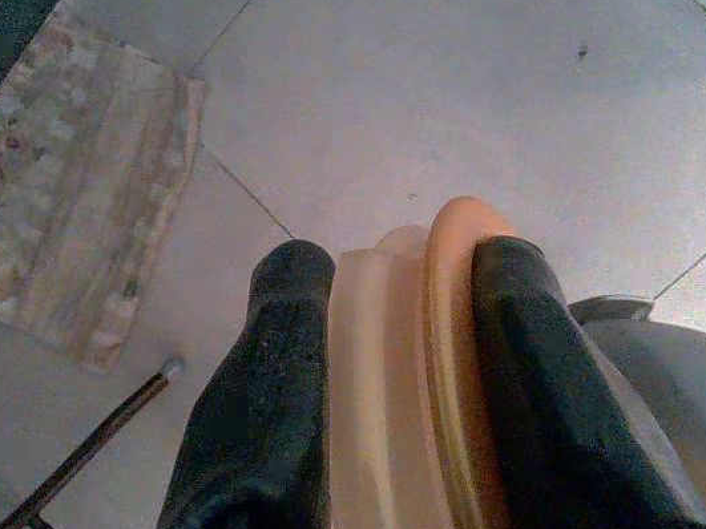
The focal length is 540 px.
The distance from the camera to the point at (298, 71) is 63.1 centimeters.
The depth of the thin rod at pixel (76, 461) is 62.4 centimeters.
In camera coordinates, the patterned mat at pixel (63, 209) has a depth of 66.9 centimeters.
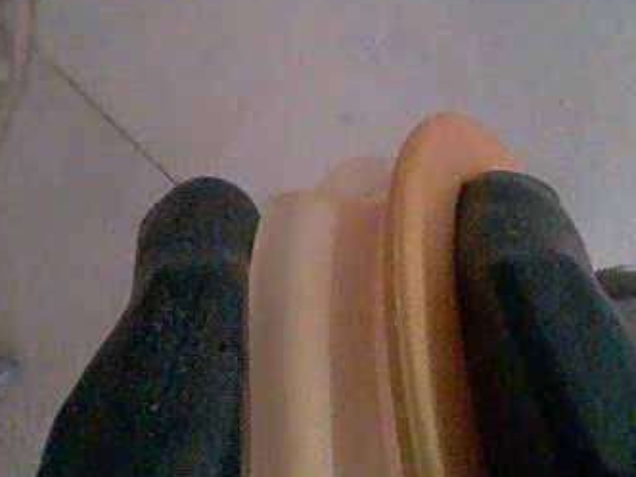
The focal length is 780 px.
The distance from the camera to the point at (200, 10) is 62.2 centimeters.
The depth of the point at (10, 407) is 68.4 centimeters.
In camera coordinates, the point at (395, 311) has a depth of 7.4 centimeters.
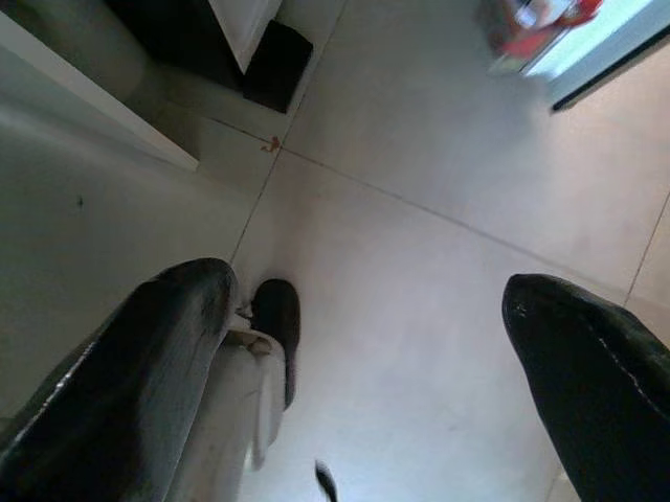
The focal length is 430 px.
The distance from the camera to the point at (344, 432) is 64.1 centimeters.
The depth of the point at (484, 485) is 66.4 centimeters.
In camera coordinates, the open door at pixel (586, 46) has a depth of 58.2 centimeters.
